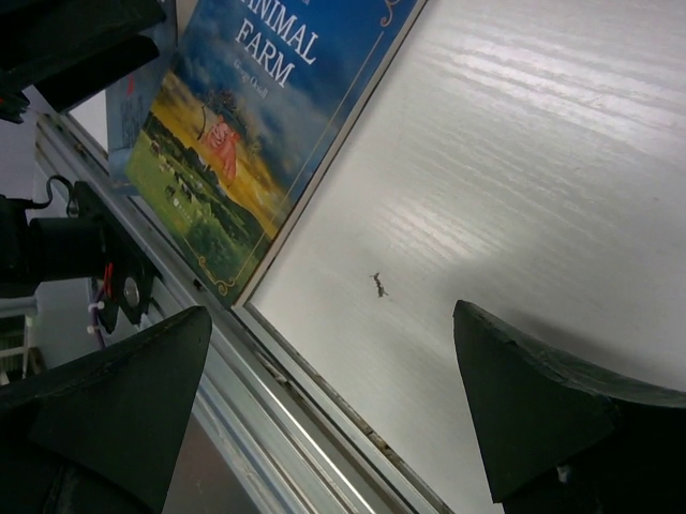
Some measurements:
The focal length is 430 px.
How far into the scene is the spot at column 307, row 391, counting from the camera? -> 27.0 centimetres
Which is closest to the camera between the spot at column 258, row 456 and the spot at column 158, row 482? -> the spot at column 158, row 482
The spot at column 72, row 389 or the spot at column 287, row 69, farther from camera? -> the spot at column 287, row 69
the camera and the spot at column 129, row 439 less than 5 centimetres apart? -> no
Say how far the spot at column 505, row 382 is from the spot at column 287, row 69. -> 19.2 centimetres
